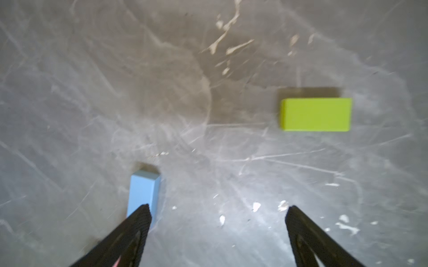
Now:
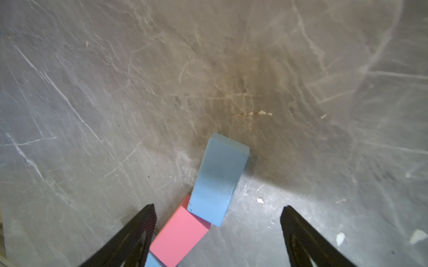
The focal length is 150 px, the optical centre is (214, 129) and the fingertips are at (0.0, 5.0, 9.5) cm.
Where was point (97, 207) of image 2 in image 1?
[63, 245]
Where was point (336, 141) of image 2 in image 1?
[203, 162]
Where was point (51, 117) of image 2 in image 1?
[21, 181]
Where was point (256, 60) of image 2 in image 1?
[153, 125]
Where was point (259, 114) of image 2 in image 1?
[161, 154]
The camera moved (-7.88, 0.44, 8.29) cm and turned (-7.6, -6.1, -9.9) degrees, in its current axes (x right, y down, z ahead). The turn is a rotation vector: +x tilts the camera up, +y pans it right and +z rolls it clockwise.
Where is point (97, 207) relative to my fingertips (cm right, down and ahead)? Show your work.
Match in image 1: (63, 245)
Lens distortion: small, but non-square pixels can throw off triangulation
Depth ~ 16.5 cm
Right of the camera ~ -13.0 cm
Down from the camera ~ 8.1 cm
Offset = (right, down, depth) - fingertips = (-13.0, 8.1, 16.5) - (0.0, 5.0, 9.5) = (-13.0, 3.1, 7.0) cm
Between the fingers? no
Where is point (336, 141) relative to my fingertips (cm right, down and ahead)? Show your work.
Match in image 1: (203, 162)
Lens distortion: small
Corrected for the turn = (203, 162) rotated by (7.6, 6.1, 9.9) degrees = (215, 141)
Shift in x = 215 - 336 = -121 px
Pixels from centre = 215 - 214 = 1 px
Depth = (focal length * move right - pixels from centre * move ahead) / shift = (150 * (-7.88) - 1 * 8.29) / (-121) = (-1182 - 8.29) / (-121) = -1190.29 / (-121) = 9.8 cm
Right of the camera = (x - centre x) * depth / focal length = (336 - 214) * 9.8 / 150 = 8.0 cm
Down from the camera = (y - centre y) * depth / focal length = (141 - 129) * 9.8 / 150 = 0.8 cm
Offset = (right, down, depth) - fingertips = (8.0, 0.8, 9.8) - (0.0, 5.0, 9.5) = (8.0, -4.2, 0.3) cm
Between the fingers? no
